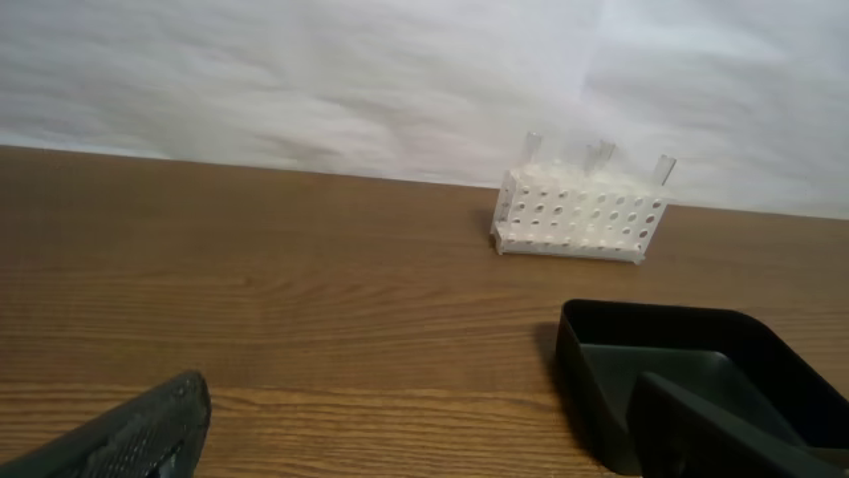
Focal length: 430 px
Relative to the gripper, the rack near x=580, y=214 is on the right.
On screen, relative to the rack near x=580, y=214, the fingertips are lower.
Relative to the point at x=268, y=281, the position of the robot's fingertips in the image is lower.
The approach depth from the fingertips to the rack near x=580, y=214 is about 0.37 metres.
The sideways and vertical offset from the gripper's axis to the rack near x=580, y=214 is 0.17 metres to the right and 0.11 metres down.
